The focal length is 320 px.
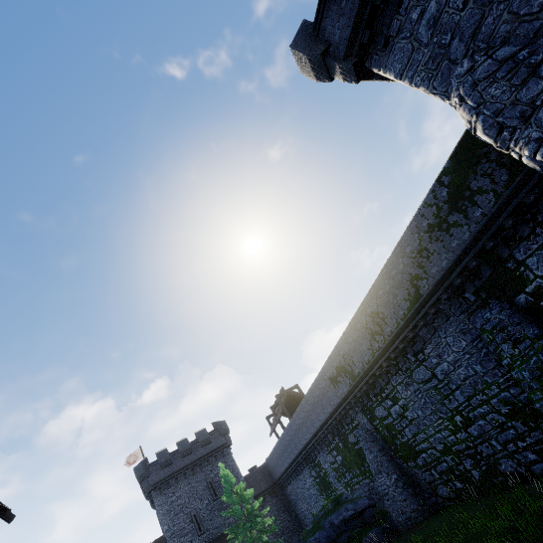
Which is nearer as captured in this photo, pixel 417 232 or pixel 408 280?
pixel 417 232

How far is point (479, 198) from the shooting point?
12.4m

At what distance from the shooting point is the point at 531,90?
26.3 ft

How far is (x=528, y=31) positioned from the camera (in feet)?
27.2

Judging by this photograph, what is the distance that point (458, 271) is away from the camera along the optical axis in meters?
13.8

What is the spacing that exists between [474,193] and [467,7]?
19.2 feet

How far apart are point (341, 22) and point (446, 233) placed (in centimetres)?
885

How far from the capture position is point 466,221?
13.0m

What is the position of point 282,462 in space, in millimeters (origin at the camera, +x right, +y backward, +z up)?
(1218, -35244, -21807)

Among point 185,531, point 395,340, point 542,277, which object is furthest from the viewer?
point 185,531

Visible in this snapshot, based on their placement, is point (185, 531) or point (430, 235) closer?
point (430, 235)

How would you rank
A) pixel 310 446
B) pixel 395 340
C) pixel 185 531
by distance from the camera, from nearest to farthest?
pixel 395 340 → pixel 310 446 → pixel 185 531

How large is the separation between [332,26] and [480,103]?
6.41 meters

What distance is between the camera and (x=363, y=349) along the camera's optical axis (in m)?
19.6

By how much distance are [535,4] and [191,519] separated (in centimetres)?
4424

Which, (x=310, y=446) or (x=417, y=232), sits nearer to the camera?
(x=417, y=232)

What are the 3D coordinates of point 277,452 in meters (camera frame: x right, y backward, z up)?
(0.66, -35.69, -20.93)

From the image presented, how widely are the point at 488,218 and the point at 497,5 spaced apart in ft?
21.0

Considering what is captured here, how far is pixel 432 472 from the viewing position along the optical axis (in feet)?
59.9

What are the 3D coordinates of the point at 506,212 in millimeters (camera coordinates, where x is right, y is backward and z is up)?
(8287, -11900, 2047)

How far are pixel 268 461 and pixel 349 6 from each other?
43463 millimetres

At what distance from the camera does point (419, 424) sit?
18150 millimetres

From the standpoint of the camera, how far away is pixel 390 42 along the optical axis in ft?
36.3
